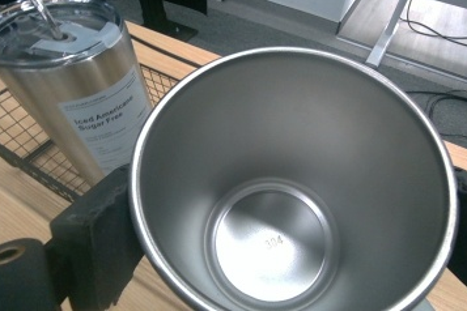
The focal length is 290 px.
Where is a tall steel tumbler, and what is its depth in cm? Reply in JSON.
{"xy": [68, 72], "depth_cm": 17.6}
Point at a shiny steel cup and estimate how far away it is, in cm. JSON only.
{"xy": [293, 194], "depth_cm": 12.3}
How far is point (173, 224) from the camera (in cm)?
8.6
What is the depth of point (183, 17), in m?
1.67
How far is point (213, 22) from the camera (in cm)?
166.3
